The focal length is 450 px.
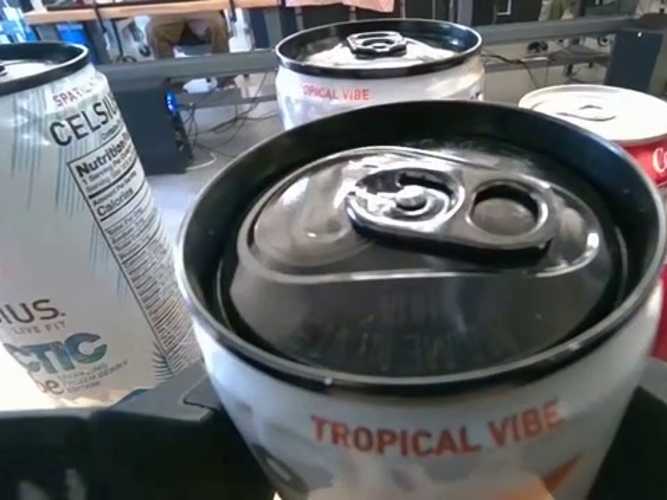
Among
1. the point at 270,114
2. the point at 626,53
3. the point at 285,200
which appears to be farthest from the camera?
the point at 270,114

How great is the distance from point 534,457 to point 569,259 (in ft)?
0.089

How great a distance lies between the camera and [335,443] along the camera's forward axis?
5.2 centimetres

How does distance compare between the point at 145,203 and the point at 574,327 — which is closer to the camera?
the point at 574,327

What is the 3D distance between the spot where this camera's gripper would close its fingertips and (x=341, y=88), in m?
0.082

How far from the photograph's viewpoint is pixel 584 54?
3.203 metres

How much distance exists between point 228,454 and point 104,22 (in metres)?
3.239

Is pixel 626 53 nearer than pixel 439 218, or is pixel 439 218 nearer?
pixel 439 218

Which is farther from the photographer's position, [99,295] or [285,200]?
[99,295]

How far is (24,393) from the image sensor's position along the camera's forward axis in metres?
0.237

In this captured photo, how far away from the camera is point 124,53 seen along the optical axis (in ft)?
9.413

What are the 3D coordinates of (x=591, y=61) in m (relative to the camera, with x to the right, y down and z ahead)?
(1.941, -1.423, 3.186)

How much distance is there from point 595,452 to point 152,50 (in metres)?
3.326

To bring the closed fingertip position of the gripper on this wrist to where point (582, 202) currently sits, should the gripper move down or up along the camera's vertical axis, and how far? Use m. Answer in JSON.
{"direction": "up", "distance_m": 0.026}

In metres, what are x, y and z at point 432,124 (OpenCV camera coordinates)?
(0.020, -0.026, 0.090)

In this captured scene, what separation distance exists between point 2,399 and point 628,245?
10.86 inches

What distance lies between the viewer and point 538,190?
0.066 m

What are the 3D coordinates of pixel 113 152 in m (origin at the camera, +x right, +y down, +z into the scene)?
(-0.059, -0.026, 0.128)

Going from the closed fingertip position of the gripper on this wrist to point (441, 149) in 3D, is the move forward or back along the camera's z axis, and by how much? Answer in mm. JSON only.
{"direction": "back", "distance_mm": 20}

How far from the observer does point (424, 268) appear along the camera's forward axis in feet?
0.200

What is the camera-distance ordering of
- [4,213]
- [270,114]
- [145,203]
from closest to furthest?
[4,213] < [145,203] < [270,114]

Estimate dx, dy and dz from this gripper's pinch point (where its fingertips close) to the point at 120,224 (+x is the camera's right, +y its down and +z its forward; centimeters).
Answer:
(-8.2, -2.6, 2.6)

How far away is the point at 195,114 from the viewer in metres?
3.349

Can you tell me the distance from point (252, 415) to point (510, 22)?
3419mm

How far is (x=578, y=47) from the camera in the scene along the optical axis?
3310 mm

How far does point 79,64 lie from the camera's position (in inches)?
4.82
